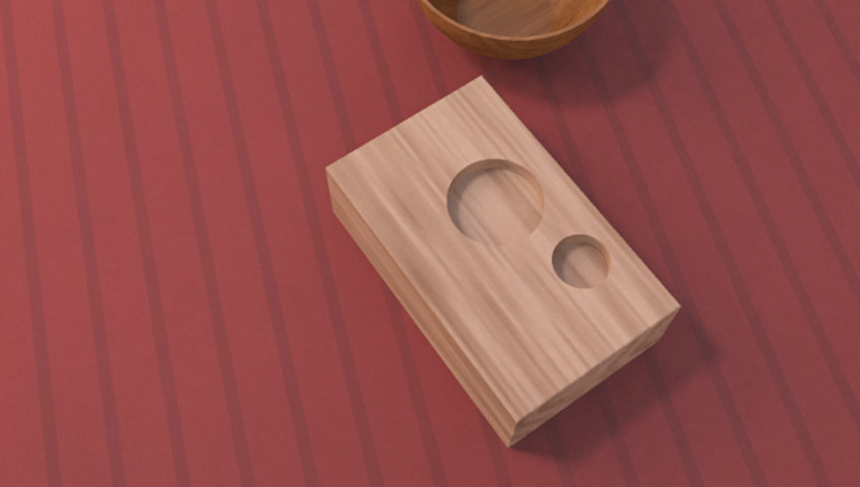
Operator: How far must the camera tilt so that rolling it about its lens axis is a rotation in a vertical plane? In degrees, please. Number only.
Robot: 65
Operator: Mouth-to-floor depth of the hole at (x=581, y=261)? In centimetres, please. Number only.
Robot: 0.8
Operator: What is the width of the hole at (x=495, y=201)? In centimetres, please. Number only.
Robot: 3.6
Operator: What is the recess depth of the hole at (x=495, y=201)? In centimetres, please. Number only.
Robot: 0.7
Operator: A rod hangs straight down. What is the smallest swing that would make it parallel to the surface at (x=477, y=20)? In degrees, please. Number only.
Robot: 90
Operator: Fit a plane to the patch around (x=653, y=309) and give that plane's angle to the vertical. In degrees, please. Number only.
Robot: 90
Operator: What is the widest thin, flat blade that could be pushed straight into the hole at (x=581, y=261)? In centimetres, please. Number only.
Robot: 2.1
